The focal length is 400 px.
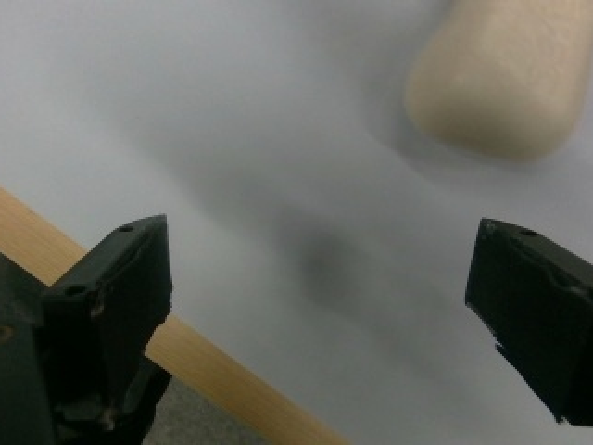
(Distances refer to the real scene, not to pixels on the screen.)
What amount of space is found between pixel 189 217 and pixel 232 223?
0.016m

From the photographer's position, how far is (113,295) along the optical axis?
2.70 inches

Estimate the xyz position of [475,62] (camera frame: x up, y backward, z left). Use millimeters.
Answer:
(42, -107, -47)

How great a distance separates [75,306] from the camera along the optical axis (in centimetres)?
6.2

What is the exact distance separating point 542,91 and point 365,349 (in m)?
0.105

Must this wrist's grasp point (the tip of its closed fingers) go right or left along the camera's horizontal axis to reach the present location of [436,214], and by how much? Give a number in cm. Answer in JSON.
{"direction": "right", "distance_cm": 4.7}

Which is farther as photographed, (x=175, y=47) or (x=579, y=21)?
(x=175, y=47)

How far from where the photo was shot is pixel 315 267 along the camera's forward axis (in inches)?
5.99

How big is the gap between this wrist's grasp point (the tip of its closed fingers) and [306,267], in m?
0.041

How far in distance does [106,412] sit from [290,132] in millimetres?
104

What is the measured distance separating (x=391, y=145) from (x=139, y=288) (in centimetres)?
10.1

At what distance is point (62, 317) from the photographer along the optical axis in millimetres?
62

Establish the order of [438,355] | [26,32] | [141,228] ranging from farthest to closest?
[438,355], [26,32], [141,228]

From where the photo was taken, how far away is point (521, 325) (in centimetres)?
8.3

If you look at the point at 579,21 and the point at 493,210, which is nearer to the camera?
the point at 579,21

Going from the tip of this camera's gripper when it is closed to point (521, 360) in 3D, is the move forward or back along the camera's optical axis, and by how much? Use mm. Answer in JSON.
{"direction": "back", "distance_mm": 29}

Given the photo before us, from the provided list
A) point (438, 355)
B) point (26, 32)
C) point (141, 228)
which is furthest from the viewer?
point (438, 355)

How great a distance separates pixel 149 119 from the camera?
5.55 inches

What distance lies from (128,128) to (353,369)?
0.408ft

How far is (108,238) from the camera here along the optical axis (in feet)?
0.274

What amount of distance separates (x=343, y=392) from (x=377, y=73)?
0.122m

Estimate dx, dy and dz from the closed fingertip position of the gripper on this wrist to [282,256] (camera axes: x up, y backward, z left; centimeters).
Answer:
(-0.6, -3.8, 0.9)

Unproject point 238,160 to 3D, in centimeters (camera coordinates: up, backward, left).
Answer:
(2.2, -14.4, 2.1)

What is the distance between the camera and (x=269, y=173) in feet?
0.477

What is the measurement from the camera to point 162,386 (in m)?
0.177

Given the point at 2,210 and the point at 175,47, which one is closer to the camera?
the point at 175,47

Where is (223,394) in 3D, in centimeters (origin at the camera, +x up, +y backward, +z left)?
(-7.6, -17.7, 3.2)
